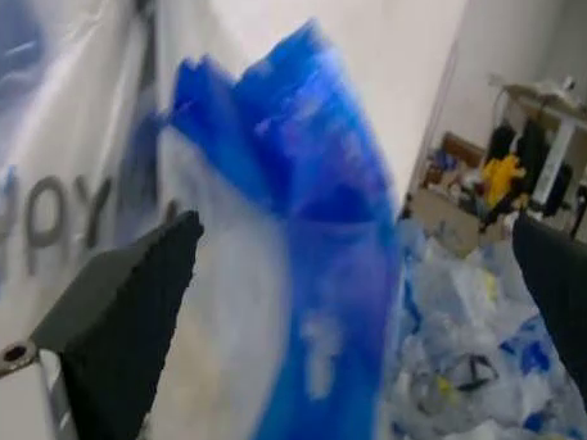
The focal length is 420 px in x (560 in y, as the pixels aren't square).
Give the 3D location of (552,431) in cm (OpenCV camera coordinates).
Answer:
(52.5, 32.1, 80.3)

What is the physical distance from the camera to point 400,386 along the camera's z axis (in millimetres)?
936

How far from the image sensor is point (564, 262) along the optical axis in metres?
0.099

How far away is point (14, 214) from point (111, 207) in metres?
0.062

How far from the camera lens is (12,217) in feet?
0.760

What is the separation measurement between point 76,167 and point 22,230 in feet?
0.130

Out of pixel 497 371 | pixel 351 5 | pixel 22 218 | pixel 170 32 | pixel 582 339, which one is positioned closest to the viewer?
pixel 582 339

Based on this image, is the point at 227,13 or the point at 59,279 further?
the point at 227,13

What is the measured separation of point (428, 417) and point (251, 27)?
2.249 ft

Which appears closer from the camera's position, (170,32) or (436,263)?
(170,32)

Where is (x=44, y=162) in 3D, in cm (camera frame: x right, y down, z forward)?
(-13.9, -2.4, 24.2)

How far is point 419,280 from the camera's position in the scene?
103.5 cm

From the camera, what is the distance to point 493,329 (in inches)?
37.50

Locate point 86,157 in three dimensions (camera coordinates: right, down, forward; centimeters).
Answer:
(-12.6, -2.9, 26.4)

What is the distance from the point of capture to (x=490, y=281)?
1063 millimetres

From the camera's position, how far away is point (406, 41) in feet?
1.789

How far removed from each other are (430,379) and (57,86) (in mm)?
827

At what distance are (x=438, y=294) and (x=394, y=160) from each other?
470 millimetres

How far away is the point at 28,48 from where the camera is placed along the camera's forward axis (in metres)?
0.239

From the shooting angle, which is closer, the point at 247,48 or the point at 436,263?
the point at 247,48

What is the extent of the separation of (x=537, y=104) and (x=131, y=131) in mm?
1652

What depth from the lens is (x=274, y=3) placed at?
1.232 feet

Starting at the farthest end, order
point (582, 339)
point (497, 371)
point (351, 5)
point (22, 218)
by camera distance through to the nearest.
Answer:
point (497, 371) > point (351, 5) > point (22, 218) > point (582, 339)
